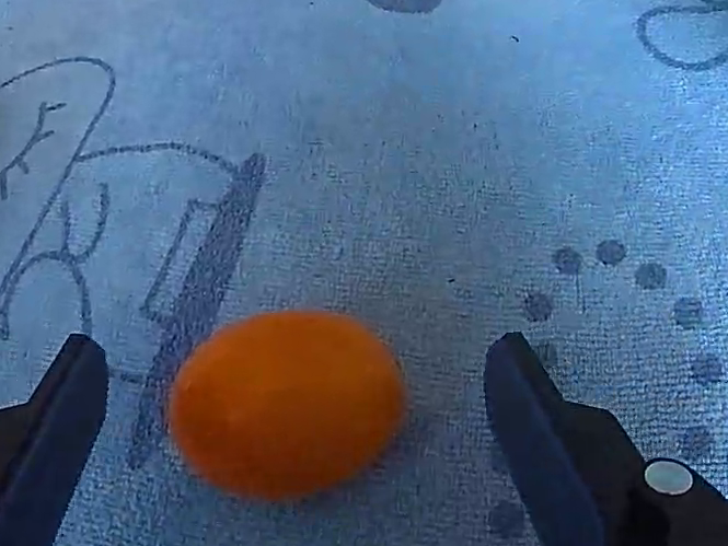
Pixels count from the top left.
How wide does the loose orange fruit seen at (288, 405) measure? Use centimetres.
Answer: 4.5 centimetres.
The loose orange fruit seen at (288, 405) — depth? Use centimetres.
Answer: 11.2 centimetres.
Next, the distance between the blue towel seen at (408, 137) and the loose orange fruit seen at (288, 405). Use centimetres.
Answer: 9.4 centimetres.
